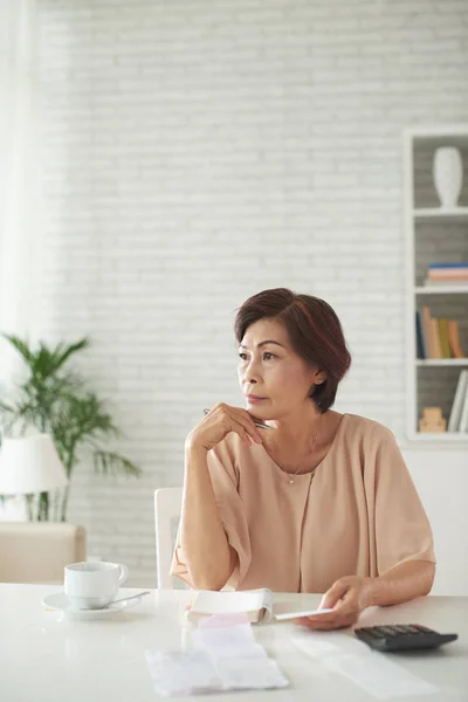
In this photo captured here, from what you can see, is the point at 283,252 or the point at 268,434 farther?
the point at 283,252

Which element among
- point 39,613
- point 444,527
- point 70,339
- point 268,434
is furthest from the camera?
point 70,339

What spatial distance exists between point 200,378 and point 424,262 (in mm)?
1222

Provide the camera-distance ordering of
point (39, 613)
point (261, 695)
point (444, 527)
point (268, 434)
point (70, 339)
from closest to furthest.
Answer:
point (261, 695), point (39, 613), point (268, 434), point (444, 527), point (70, 339)

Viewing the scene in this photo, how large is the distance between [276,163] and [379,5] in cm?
90

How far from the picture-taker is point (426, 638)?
118 cm

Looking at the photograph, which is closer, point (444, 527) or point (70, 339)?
point (444, 527)

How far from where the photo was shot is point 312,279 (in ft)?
13.2

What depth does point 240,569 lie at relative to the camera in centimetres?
169

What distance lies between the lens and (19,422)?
13.1 feet

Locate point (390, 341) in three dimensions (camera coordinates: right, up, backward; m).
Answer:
(0.75, 0.05, -3.96)

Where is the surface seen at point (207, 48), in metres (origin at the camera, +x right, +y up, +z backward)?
(-0.13, 1.50, -4.09)

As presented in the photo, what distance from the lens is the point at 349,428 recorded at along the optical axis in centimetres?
187

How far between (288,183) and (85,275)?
3.64ft

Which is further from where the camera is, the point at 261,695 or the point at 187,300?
the point at 187,300

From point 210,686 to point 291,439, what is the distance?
34.8 inches

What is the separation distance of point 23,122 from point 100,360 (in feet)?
3.99

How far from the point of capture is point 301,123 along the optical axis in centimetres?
402

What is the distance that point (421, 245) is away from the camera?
3951mm

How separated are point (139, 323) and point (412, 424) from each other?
4.66ft

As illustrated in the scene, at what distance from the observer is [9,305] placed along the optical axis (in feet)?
12.9

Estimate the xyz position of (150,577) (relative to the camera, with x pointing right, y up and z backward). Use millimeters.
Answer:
(-410, -1109, -4035)

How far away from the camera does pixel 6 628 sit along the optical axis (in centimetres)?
133
